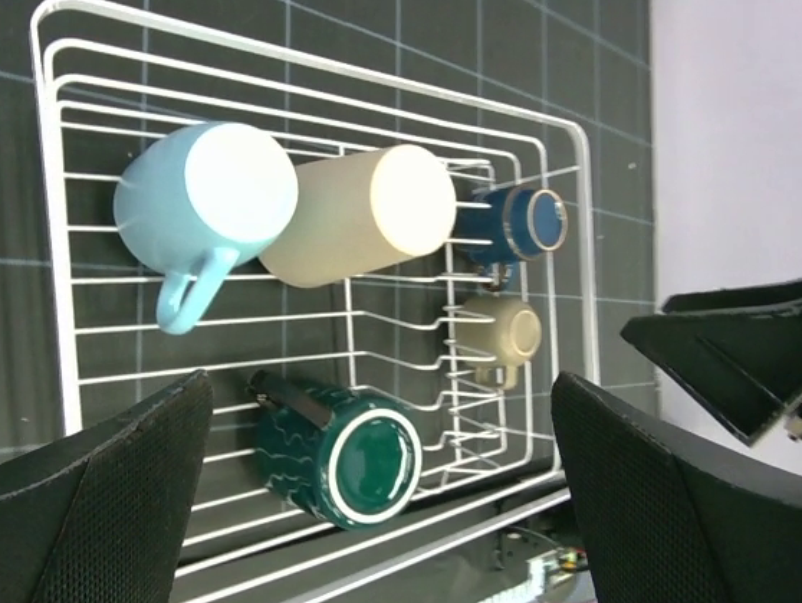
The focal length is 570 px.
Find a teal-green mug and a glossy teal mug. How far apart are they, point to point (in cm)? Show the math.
Teal-green mug: pixel (337, 449), depth ≈ 32.6 cm
Glossy teal mug: pixel (206, 197), depth ≈ 26.2 cm
Gap across the image ≈ 14.3 cm
Depth gap = 32.6 − 26.2 = 6.4 cm
Total distance = √(gap across the image² + depth gap²) = √(14.3² + 6.4²) = 15.7 cm
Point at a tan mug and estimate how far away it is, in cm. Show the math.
Position in the image: (512, 337)
Edges: (456, 339), (540, 345)
Size in the image = √((540 − 456)² + (345 − 339)²) = 84 px
Real size ≈ 7.2 cm
Depth = focal length × real size / size in the image = 570 × 7.2 / 84 = 48.9 cm
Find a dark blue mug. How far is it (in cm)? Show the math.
Position in the image: (522, 222)
Edges: (466, 251), (558, 198)
Size in the image = √((558 − 466)² + (251 − 198)²) = 106 px
Real size ≈ 8.8 cm
Depth = focal length × real size / size in the image = 570 × 8.8 / 106 = 47.3 cm
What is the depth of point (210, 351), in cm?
39.2
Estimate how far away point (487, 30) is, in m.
0.574
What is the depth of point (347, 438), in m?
0.331
